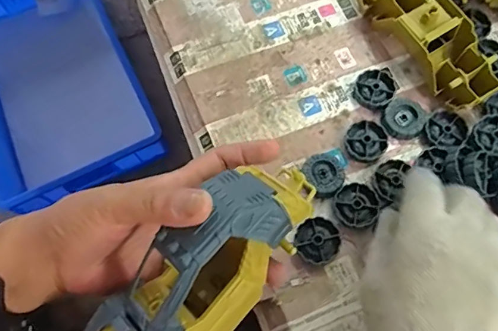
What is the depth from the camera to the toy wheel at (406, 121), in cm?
42.7
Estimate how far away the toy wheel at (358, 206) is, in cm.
39.6
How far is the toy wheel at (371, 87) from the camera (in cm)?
44.0
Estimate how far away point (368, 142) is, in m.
0.41
